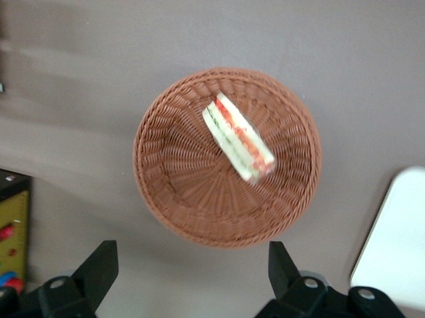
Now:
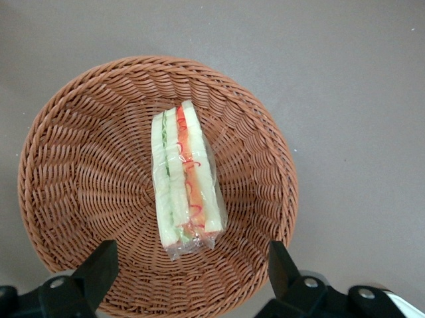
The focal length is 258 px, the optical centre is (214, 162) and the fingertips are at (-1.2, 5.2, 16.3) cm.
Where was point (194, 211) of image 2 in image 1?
[255, 155]
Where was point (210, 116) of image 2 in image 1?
[237, 97]
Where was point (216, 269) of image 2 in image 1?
[279, 197]
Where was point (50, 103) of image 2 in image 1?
[139, 129]
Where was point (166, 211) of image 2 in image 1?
[238, 161]
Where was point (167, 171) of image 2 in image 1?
[228, 141]
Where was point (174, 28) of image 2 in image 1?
[190, 49]
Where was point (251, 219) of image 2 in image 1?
[290, 154]
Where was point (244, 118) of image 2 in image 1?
[260, 90]
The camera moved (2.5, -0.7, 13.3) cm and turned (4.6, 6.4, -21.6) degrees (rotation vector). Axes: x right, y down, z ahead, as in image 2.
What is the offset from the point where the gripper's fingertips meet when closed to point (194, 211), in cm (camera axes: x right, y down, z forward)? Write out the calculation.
In image 1: (255, 155)
Lens distortion: small
Without the rotation = (255, 155) rotated by (-4.6, -6.4, 21.6) degrees = (222, 185)
Shift in x = 222 - 194 = 28 px
Pixels from centre = 222 - 214 = 8 px
Depth = (focal length * move right - pixels from centre * move ahead) / shift = (258 * 2.5 - 8 * 13.3) / 28 = (645 - 106.4) / 28 = 538.6 / 28 = 19.2 cm
Right of the camera = (x - centre x) * depth / focal length = (194 - 214) * 19.2 / 258 = -1.5 cm
Down from the camera = (y - centre y) * depth / focal length = (211 - 162) * 19.2 / 258 = 3.6 cm
From the fingertips = (right, down, depth) - fingertips = (-1.5, 3.6, 19.2) - (-1.2, 5.2, 16.3) = (-0.3, -1.6, 2.9) cm
Is that point where the fingertips would close? no
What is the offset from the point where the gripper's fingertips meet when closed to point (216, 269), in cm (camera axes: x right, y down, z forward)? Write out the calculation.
In image 1: (279, 197)
Lens distortion: small
Without the rotation = (279, 197) rotated by (-4.6, -6.4, 21.6) degrees = (229, 233)
Shift in y = 233 - 269 = -36 px
Pixels from centre = 233 - 162 = 71 px
Depth = (focal length * move down - pixels from centre * move ahead) / shift = (258 * (-0.7) - 71 * 13.3) / (-36) = (-180.6 - 944.3) / (-36) = -1124.9 / (-36) = 31.2 cm
Right of the camera = (x - centre x) * depth / focal length = (216 - 214) * 31.2 / 258 = 0.2 cm
Down from the camera = (y - centre y) * depth / focal length = (269 - 162) * 31.2 / 258 = 12.9 cm
From the fingertips = (right, down, depth) - fingertips = (0.2, 12.9, 31.2) - (-1.2, 5.2, 16.3) = (1.4, 7.7, 14.9) cm
Is that point where the fingertips would close? no
